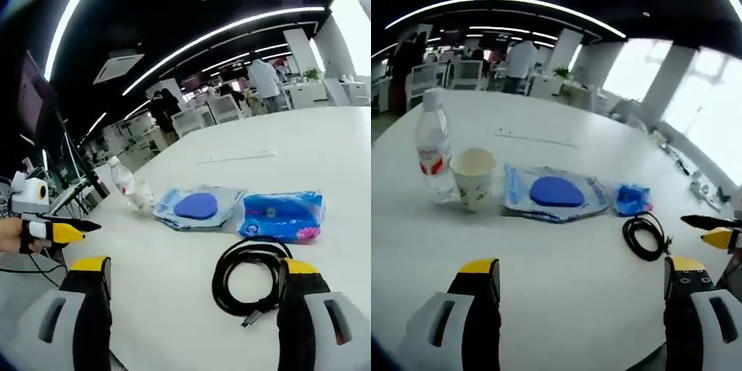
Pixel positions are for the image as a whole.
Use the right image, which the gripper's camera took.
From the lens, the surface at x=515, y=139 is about forty-five centimetres away.
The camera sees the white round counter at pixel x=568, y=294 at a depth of nineteen centimetres.
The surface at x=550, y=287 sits nineteen centimetres from the camera.
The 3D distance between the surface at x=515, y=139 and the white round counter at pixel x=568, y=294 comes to forty-one centimetres.
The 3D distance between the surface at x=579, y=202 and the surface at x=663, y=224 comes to twenty-five centimetres.
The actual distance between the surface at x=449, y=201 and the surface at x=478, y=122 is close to thirty-five centimetres.
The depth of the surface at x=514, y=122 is fifty-five centimetres.
